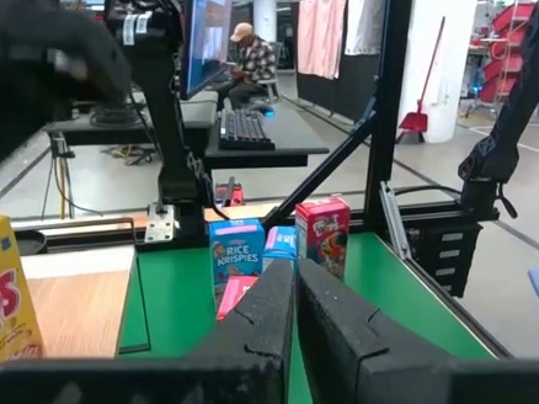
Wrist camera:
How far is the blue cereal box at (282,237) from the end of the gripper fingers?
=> Roughly 15.4 inches.
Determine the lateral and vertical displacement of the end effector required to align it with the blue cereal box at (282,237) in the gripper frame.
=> Right: 0.8 inches / down: 6.0 inches.
